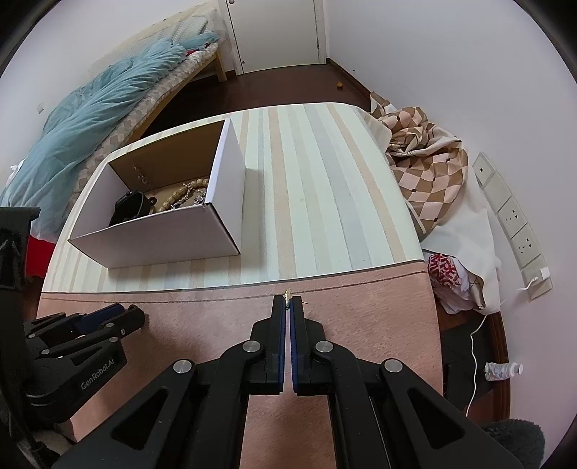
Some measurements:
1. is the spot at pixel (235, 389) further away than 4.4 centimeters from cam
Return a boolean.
True
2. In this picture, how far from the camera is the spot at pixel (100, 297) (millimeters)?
It's 187 millimeters away.
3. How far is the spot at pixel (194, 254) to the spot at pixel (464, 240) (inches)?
Around 22.8 inches, point to point.
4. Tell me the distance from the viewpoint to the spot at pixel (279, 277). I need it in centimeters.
The spot at pixel (279, 277) sits about 18.0 centimeters away.
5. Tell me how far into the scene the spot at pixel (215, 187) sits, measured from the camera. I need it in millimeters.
Roughly 140 millimeters from the viewpoint.
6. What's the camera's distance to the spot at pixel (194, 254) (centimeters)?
Depth: 18.7 centimeters.
